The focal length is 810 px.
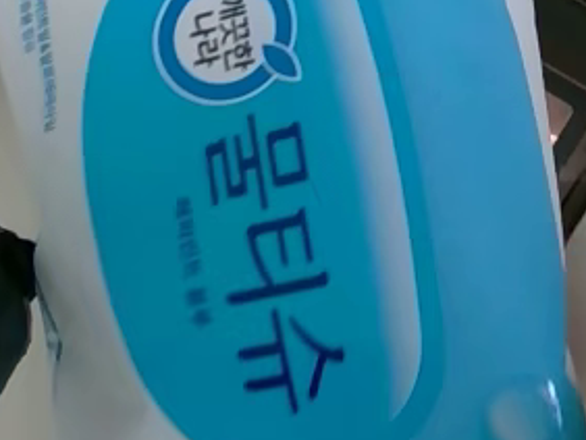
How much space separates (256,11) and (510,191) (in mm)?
40

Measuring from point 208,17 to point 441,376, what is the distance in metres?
0.055

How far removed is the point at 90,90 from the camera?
0.113 meters

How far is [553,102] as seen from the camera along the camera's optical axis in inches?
5.65

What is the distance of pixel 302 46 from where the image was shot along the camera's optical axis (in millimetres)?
103

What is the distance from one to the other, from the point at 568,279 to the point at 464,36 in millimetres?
64

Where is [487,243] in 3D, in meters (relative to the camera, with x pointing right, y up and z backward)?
(0.024, -0.003, -0.100)

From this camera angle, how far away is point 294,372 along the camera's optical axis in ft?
0.345

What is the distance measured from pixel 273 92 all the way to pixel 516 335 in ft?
0.142

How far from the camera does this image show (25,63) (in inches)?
4.65

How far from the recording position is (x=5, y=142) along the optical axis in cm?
17.4

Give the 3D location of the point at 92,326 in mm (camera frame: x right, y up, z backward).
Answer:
(-27, -14, -115)

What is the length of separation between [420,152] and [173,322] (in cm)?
3.9

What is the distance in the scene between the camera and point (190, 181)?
0.108m

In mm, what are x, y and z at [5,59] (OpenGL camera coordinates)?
(-41, 23, -120)

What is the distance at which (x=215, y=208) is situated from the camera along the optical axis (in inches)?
4.20

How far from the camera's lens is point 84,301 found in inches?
4.55
